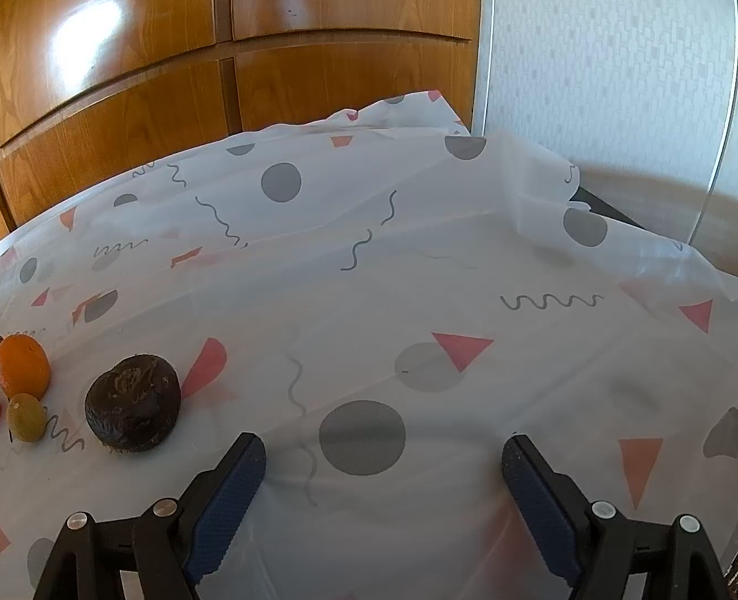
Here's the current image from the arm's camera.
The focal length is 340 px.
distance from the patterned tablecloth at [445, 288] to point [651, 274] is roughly 6 inches
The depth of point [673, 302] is 6 inches.
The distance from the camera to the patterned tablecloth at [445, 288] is 7 inches.
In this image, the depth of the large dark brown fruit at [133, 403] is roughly 4 inches.
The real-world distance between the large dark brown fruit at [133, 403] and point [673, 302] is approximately 12 inches.
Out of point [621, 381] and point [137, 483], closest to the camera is point [137, 483].
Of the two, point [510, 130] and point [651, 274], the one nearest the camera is point [651, 274].
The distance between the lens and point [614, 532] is 2 inches.
